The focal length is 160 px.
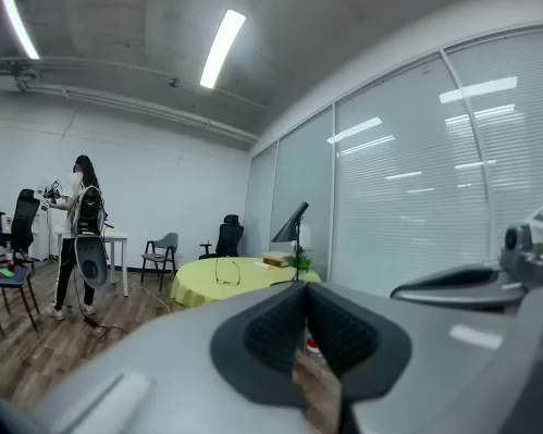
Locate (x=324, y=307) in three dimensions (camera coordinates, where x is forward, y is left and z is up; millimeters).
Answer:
(85, -28, -52)

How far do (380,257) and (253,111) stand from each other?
3288 millimetres

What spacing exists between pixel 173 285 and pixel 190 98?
3334 mm

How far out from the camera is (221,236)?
121.49 inches

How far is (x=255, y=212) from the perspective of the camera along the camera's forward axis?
283.6cm

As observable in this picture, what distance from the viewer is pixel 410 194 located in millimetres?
787

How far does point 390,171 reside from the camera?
0.909 metres

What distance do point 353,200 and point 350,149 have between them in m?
0.452

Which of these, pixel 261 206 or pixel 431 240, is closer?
pixel 431 240

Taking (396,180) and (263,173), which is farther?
(263,173)

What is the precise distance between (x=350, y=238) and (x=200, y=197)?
2.802 meters

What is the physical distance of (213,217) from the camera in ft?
10.512

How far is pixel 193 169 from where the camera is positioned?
3013 millimetres

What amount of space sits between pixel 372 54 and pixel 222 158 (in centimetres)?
306.5

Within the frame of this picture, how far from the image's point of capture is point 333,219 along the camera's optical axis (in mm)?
1325

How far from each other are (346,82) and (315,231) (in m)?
1.576

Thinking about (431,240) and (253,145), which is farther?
(253,145)

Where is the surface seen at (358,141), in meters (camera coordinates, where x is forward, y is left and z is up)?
(1.139, -0.707, 0.618)

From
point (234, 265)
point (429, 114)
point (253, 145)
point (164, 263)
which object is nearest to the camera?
point (429, 114)

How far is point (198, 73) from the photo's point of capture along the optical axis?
7.704 feet

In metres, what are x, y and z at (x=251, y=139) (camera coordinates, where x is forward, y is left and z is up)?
(3.110, 0.429, 1.544)

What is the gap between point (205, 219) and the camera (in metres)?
3.131

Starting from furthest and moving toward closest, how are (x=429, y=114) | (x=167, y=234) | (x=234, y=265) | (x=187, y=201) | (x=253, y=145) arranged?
(x=253, y=145) > (x=187, y=201) > (x=167, y=234) > (x=234, y=265) > (x=429, y=114)
